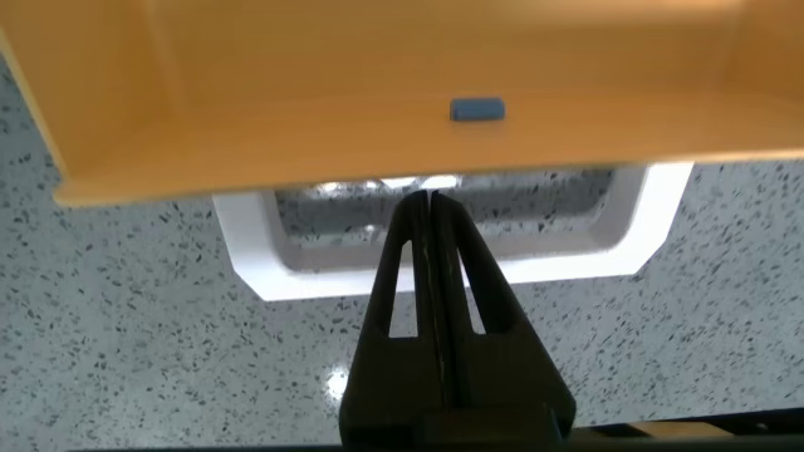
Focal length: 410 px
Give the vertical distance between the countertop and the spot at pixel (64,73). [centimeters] about 4.9 cm
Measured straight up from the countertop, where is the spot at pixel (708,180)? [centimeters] about 0.0 cm
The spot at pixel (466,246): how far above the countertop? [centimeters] about 5.5 cm
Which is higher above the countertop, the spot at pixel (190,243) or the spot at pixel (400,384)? the spot at pixel (400,384)
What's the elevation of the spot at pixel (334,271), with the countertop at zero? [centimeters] about 3.1 cm
